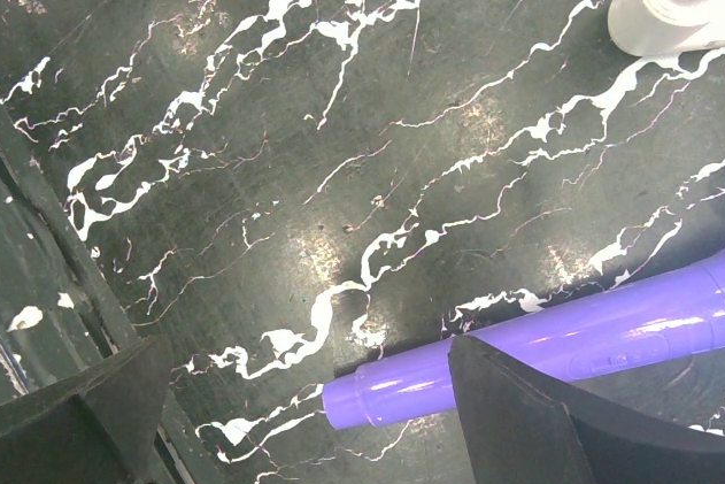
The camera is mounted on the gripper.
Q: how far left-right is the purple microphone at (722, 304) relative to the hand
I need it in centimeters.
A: 16 cm right.
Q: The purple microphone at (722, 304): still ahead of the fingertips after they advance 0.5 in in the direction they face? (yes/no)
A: Yes.
